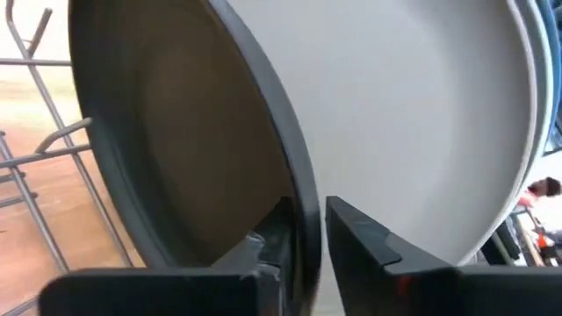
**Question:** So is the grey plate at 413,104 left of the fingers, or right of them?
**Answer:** right

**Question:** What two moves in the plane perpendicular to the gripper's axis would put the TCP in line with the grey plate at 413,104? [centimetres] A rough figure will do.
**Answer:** right: 6, up: 3

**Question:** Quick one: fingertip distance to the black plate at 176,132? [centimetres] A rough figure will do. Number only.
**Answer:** 9

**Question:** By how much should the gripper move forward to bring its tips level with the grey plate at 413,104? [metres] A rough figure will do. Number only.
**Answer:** 0.06

